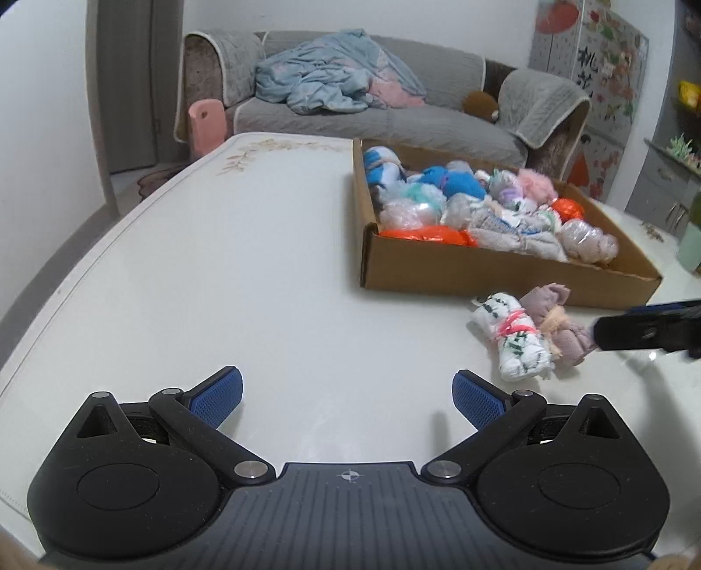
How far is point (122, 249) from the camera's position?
0.821 ft

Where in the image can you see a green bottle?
(692, 245)

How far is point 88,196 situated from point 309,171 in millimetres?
1143

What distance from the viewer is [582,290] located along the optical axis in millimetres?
235

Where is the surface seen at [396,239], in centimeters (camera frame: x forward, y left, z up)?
(20.6, -3.0, 3.8)

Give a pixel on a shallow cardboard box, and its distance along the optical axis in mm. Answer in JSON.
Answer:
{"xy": [504, 274], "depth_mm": 226}

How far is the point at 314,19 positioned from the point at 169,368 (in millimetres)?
1874

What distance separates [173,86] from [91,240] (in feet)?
3.430

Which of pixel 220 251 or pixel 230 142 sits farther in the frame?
pixel 230 142

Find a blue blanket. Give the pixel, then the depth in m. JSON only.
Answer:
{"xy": [332, 74], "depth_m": 1.086}

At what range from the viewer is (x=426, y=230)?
23.8cm

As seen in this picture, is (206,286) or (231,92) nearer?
(206,286)

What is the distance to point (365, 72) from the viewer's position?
3.711 feet

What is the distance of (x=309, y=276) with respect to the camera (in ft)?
0.812

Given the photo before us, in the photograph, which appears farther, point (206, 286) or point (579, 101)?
point (579, 101)

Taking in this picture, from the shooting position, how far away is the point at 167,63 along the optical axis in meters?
1.283

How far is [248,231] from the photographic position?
28.5cm

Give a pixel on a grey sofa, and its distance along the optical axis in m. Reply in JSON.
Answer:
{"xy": [394, 114], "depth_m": 1.143}

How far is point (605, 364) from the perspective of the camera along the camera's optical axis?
205 mm

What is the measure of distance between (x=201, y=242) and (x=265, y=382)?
157 mm

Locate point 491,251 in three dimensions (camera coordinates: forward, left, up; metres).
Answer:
(0.211, -0.098, 0.033)
